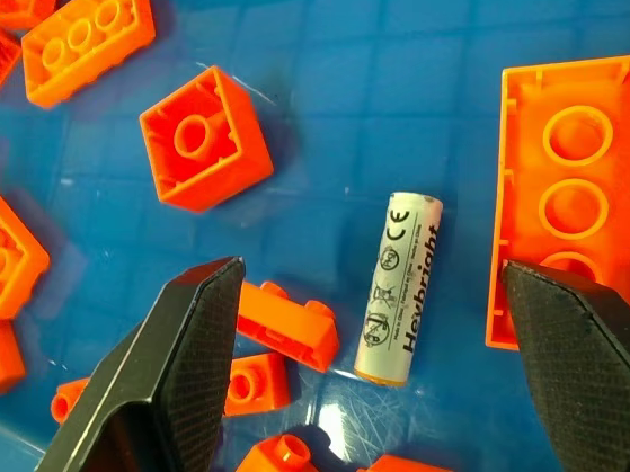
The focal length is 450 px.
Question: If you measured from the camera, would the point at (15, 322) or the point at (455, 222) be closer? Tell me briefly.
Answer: The point at (455, 222).

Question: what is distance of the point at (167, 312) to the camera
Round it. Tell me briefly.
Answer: Around 7 cm.

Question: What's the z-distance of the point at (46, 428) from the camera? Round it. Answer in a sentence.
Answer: I'd say 17 cm.

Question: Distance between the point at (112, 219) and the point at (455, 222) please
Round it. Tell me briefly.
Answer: Close to 13 cm.

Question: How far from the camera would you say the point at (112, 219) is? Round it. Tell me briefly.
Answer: Estimated at 18 cm.

